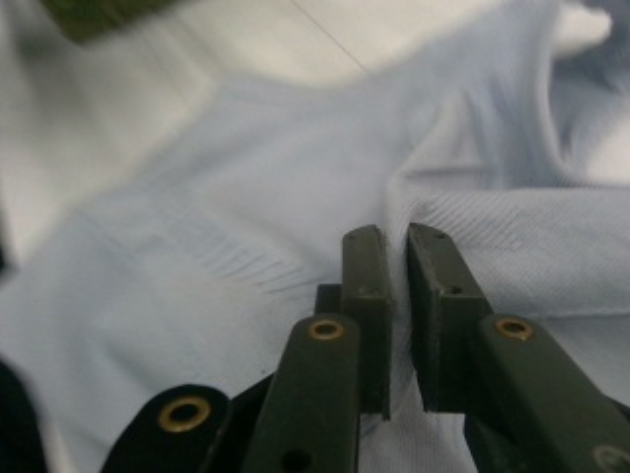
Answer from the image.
<question>Can you measure point (x=363, y=294) to point (x=268, y=310), in centimeters?</question>
<answer>9.1</answer>
<question>I want to know how far point (x=302, y=71) is from point (x=516, y=259). Answer in centimeters.</question>
<answer>16.7</answer>
<question>Quick one: depth of point (x=156, y=158), in centimeters?</question>
<answer>22.4</answer>
<question>What's nearer the camera in this picture, point (x=516, y=259) or point (x=302, y=71)?</question>
<answer>point (x=516, y=259)</answer>
<question>What is the distance between the camera and point (x=268, y=310), in centimeters?</question>
<answer>16.4</answer>
<question>So is point (x=404, y=406) further from the camera than 6 centimetres, would you say? Return a boolean.</question>
<answer>true</answer>
